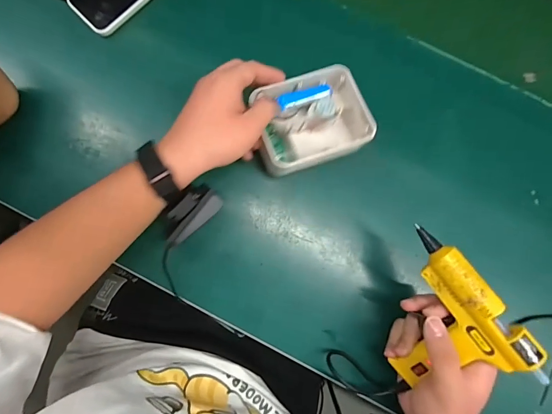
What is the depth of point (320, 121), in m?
0.370
